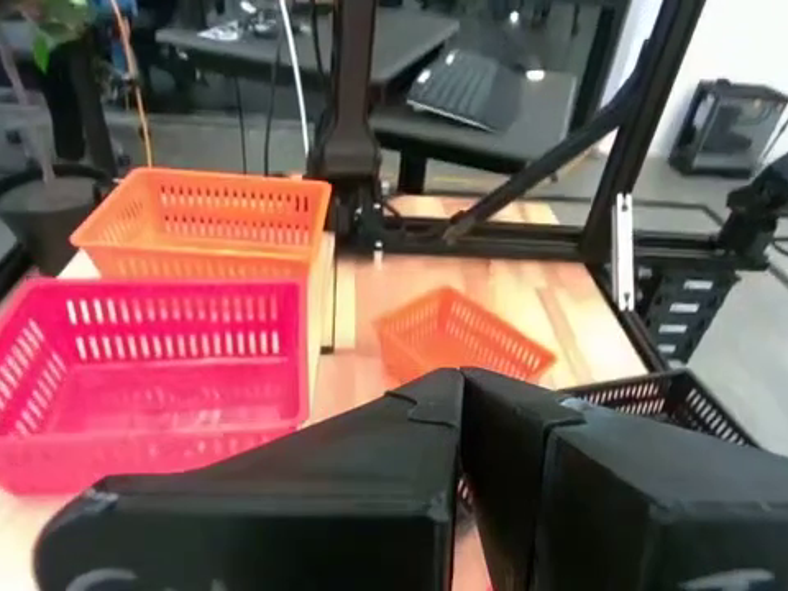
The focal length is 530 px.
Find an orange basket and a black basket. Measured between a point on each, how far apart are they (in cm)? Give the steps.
Orange basket: at (442, 334), depth ≈ 58.9 cm
Black basket: at (667, 396), depth ≈ 54.3 cm
Offset across the image ≈ 23.7 cm
Depth offset = 58.9 - 54.3 = 4.6 cm
Straight-line distance = √(offset across the image² + depth offset²) = √(23.7² + 4.6²) = 24.1 cm
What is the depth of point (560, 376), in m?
0.60
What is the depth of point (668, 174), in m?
3.58
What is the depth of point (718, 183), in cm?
358.1
